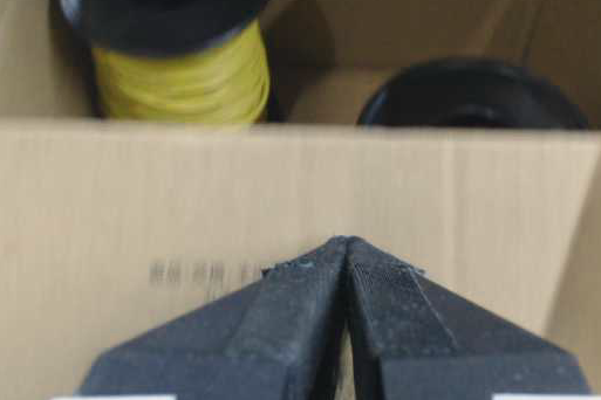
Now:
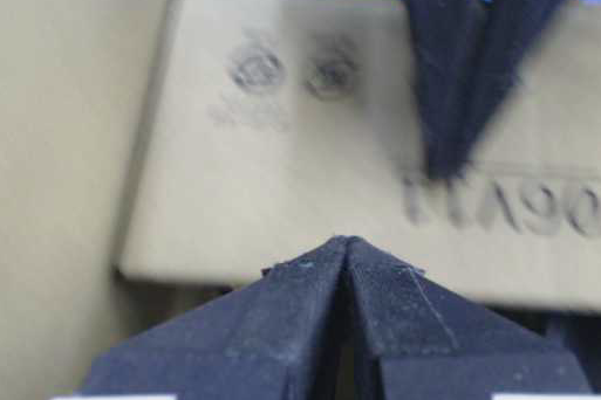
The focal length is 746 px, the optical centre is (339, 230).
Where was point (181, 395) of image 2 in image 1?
on the gripper
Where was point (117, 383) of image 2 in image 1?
on the gripper
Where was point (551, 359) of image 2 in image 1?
on the gripper
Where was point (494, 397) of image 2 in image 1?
on the gripper
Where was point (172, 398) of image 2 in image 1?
on the gripper
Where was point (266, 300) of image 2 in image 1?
on the gripper
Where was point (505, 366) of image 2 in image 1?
on the gripper
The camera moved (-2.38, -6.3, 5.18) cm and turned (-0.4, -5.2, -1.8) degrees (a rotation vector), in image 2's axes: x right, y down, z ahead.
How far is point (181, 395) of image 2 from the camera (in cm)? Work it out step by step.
In image 1: it moves with the camera, so can't triangulate
Estimated depth ≈ 7.1 cm
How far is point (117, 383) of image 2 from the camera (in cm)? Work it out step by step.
In image 1: it moves with the camera, so can't triangulate
Estimated depth ≈ 7.3 cm
